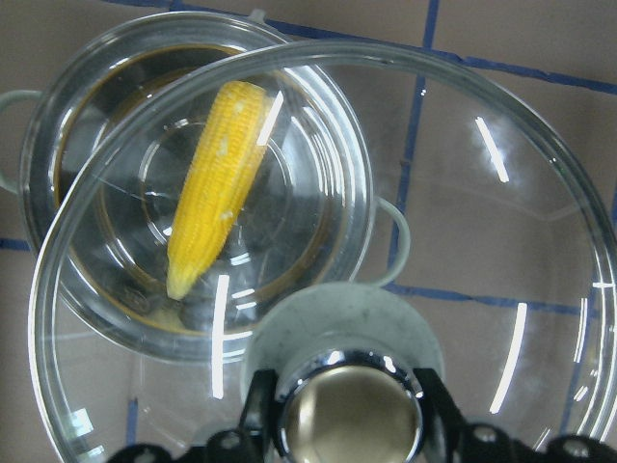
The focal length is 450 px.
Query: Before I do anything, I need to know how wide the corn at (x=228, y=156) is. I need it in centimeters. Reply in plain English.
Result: The span of the corn at (x=228, y=156) from edge to edge is 4.9cm.
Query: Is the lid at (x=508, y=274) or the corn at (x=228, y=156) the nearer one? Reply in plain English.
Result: The lid at (x=508, y=274) and the corn at (x=228, y=156) differ in depth, and the closer of them is the corn.
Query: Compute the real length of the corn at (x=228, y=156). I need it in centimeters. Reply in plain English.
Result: The longest visible dimension of the corn at (x=228, y=156) is 18.0cm.
